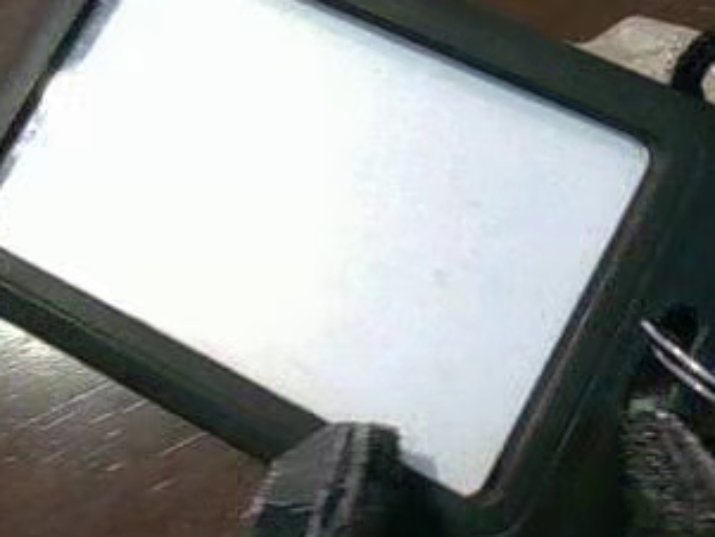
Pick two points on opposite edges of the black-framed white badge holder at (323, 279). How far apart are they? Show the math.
Actual size ≈ 6.3 cm
Opposite edges: (236, 442), (471, 5)
Apparent size = √((471 - 236)² + (442 - 5)²) = 496 px
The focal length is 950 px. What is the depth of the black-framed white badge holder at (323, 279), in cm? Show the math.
Depth = focal length × actual size / apparent size = 950 × 6.3 / 496 = 12.1 cm
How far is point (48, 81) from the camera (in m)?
0.132
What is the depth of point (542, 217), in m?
0.113
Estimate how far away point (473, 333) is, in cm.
11.1
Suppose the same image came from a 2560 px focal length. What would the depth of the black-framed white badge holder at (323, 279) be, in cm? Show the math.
Depth = focal length × actual size / apparent size = 2560 × 6.3 / 496 = 32.5 cm
